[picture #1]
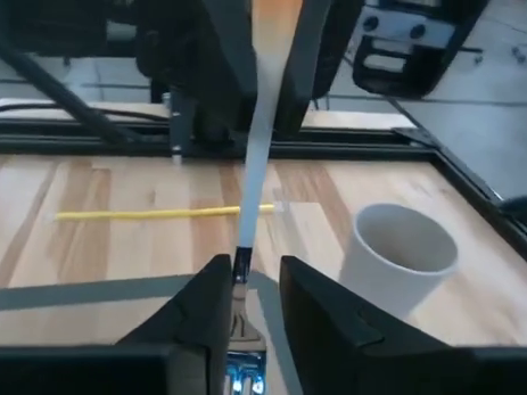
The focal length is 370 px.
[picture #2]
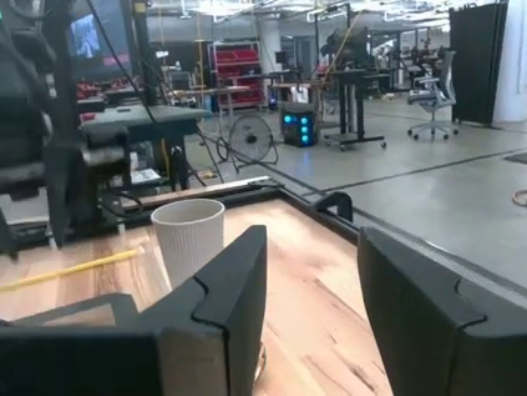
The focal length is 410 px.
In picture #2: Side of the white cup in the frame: left.
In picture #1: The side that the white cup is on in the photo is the right.
